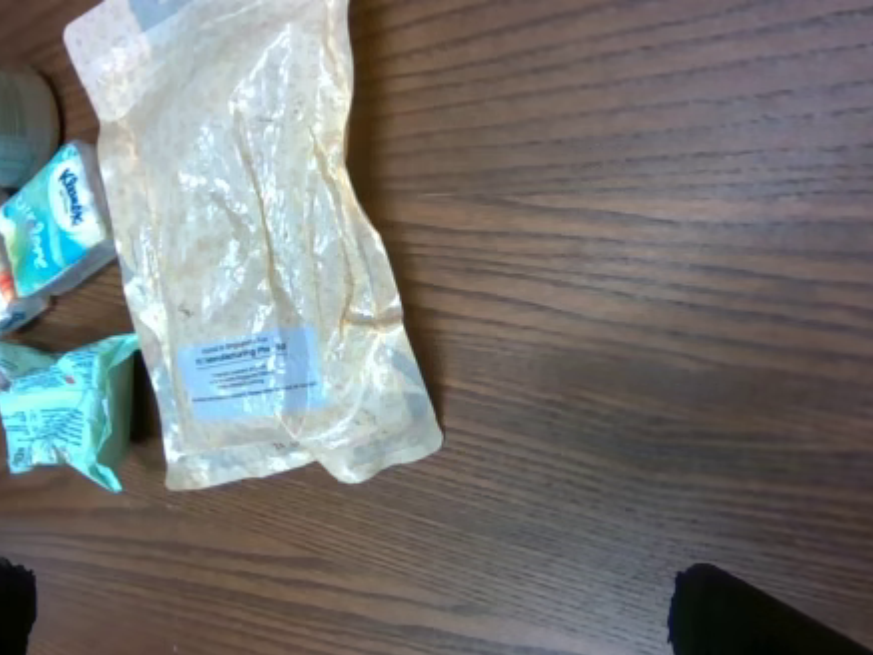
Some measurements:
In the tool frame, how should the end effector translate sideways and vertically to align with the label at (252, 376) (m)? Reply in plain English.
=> The alignment correction needed for the label at (252, 376) in gripper coordinates is 0.046m left and 0.045m down.
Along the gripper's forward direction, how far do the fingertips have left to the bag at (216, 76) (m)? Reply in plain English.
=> In the gripper's forward direction, the gap from the tips to the bag at (216, 76) measures 0.204m.
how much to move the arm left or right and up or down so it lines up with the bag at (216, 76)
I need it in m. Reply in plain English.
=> To center the bag at (216, 76) on the tool axis, the gripper moves 0.059m left and 0.066m up.
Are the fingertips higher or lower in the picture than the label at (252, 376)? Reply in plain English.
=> In the picture, the fingertips appear lower than the label at (252, 376).
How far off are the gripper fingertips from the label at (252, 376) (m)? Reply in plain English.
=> The Euclidean distance from the gripper fingertips to the label at (252, 376) is 0.175m.
